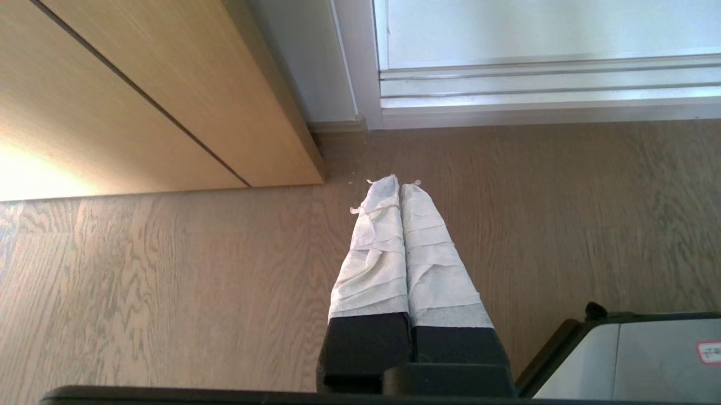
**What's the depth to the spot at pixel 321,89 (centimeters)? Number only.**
65

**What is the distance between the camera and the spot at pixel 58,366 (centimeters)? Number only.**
73

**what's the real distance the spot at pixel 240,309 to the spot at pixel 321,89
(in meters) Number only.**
0.45

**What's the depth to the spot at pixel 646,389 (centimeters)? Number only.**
40

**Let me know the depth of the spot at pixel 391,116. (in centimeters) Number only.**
77

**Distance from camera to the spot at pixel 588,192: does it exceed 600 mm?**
Yes

